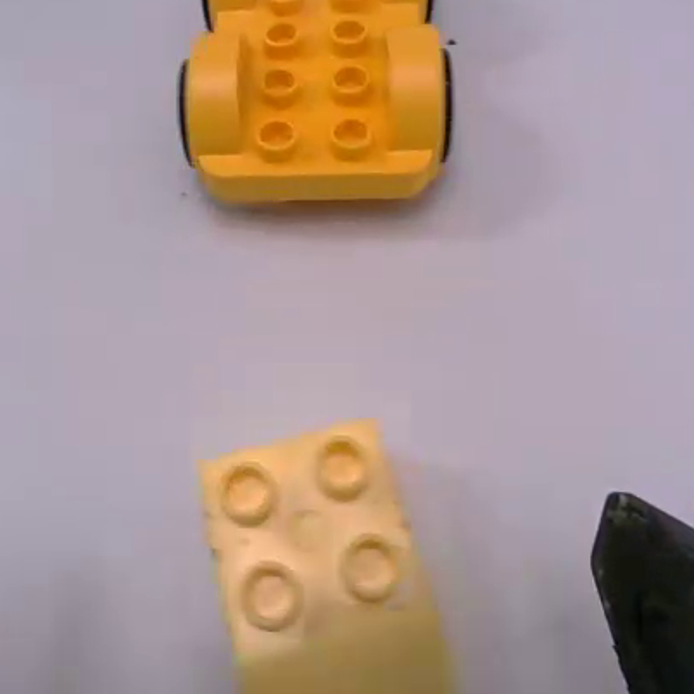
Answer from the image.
how to center the jaws on the yellow block seen at (328, 606)? left or right, up or down, how much
right: 8 mm, then down: 16 mm
